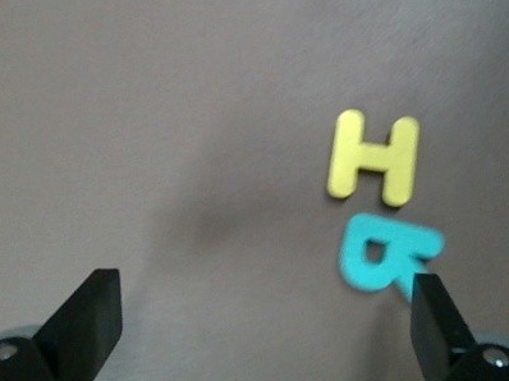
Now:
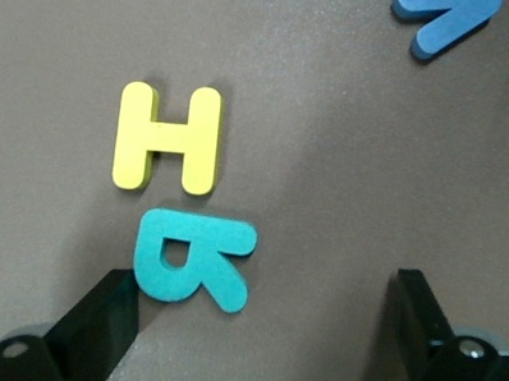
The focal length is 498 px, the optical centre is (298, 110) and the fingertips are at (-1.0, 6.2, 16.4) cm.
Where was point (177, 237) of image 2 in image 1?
[377, 239]
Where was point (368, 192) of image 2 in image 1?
out of view
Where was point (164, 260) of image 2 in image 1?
[365, 257]
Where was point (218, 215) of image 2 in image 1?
[410, 223]
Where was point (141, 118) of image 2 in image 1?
[352, 139]
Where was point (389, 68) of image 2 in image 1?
out of view
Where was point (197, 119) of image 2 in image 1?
[398, 143]
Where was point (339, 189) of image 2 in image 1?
out of view
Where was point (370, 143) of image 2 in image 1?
out of view
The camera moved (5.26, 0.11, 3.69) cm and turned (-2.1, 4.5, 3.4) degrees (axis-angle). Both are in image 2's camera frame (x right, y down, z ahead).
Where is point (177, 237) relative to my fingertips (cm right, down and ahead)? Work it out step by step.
Same point in image 1: (377, 239)
Lens distortion: small
Corrected for the turn = (377, 239) rotated by (2.1, -4.5, -3.4) degrees = (344, 215)
Shift in x = 344 - 177 = 167 px
Pixels from centre = 344 - 298 = 46 px
Depth = (focal length × move right - pixels from centre × move ahead) / shift = (498 × 5.26 - 46 × 3.69) / 167 = (2619.48 - 169.74) / 167 = 2449.74 / 167 = 14.7 cm
Right of the camera = (x - centre x) × depth / focal length = (177 - 298) × 14.7 / 498 = -3.6 cm
Down from the camera = (y - centre y) × depth / focal length = (237 - 110) × 14.7 / 498 = 3.7 cm
Offset = (right, down, depth) - fingertips = (-3.6, 3.7, 14.7) - (-1.0, 6.2, 16.4) = (-2.6, -2.5, -1.7) cm
If I closed now, would that point be between the fingertips? no
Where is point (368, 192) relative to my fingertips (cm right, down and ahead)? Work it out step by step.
Same point in image 1: out of view, so can't triangulate
Estimated depth ≈ 15.3 cm
Right of the camera = (x - centre x) × depth / focal length = (368 - 298) × 15.3 / 498 = 2.2 cm
Down from the camera = (y - centre y) × depth / focal length = (192 - 110) × 15.3 / 498 = 2.5 cm
Offset = (right, down, depth) - fingertips = (2.2, 2.5, 15.3) - (-1.0, 6.2, 16.4) = (3.2, -3.7, -1.1) cm
If I closed now, would that point be between the fingertips? no
